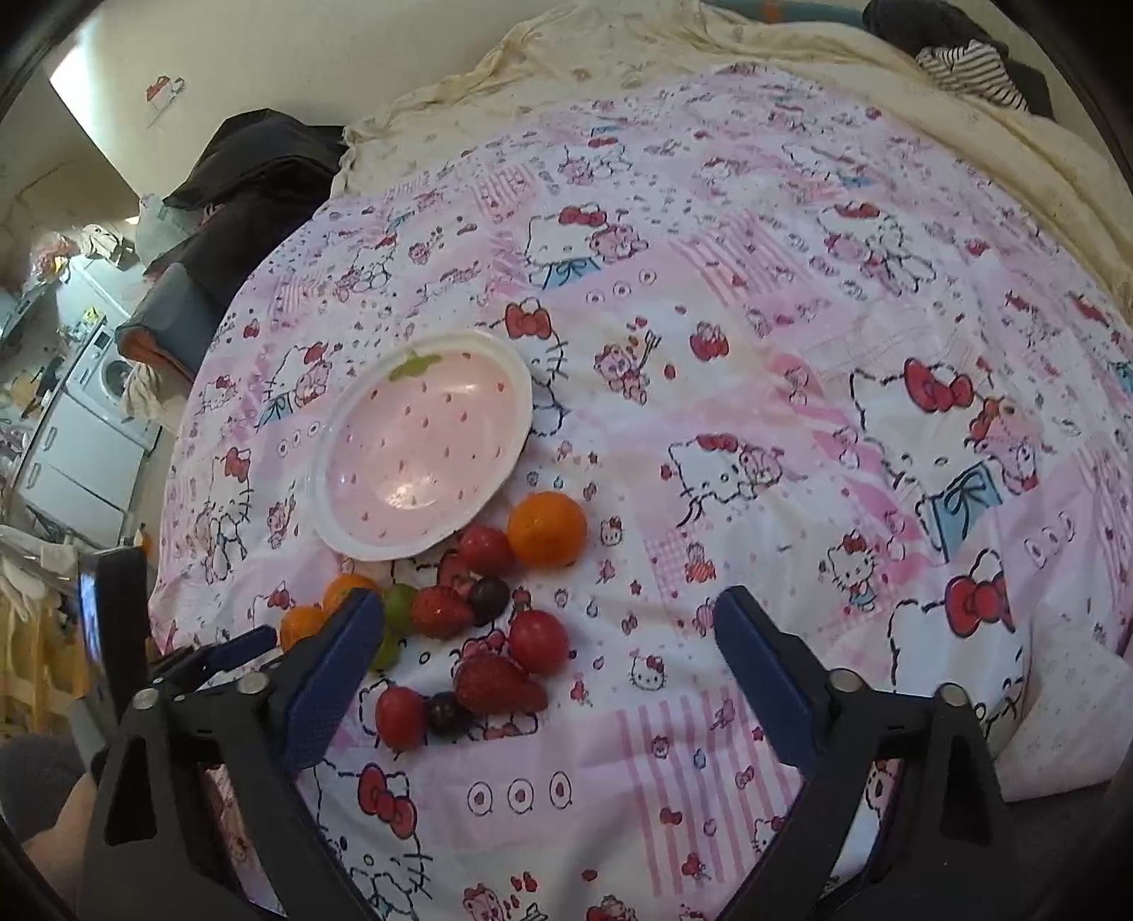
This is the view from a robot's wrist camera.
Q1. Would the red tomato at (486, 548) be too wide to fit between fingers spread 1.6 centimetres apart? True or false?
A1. true

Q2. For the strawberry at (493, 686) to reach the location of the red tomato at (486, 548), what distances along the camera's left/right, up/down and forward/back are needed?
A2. left 0.9 centimetres, then up 5.9 centimetres, then forward 5.2 centimetres

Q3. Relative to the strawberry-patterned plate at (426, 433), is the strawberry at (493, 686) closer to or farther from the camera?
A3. closer

